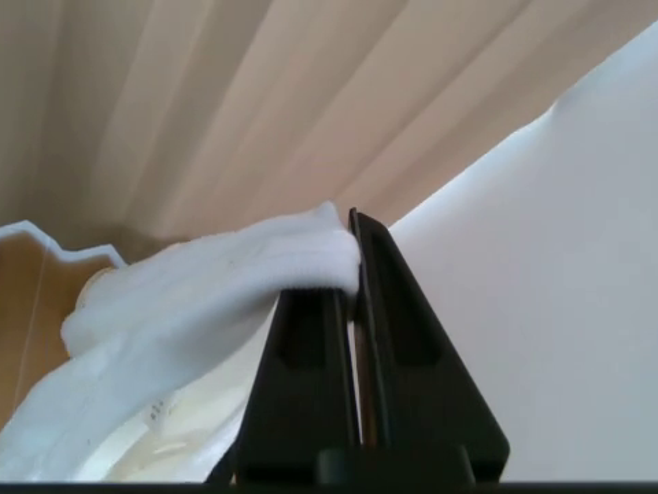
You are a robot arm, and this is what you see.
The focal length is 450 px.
What depth does the camera see the spot at pixel (411, 235) at, in inches?
Answer: 48.7
how far is the spot at pixel (595, 199) from the spot at pixel (322, 142) in real life
Measure in inches.
Answer: 21.2
Say the depth of the spot at pixel (3, 216). Measure in inches.
Answer: 41.5
The spot at pixel (411, 235) to the spot at pixel (587, 459), how far, in inches?
Answer: 25.3
Please compare the spot at pixel (322, 142) and the spot at pixel (417, 52) and say which is nearer to the camera.
Answer: spot at pixel (417, 52)
Tell me if the spot at pixel (587, 459) is nearer to the camera than 13 inches. Yes or no?
Answer: No.
distance camera the spot at pixel (595, 199)
Measure in inches.
Answer: 33.5
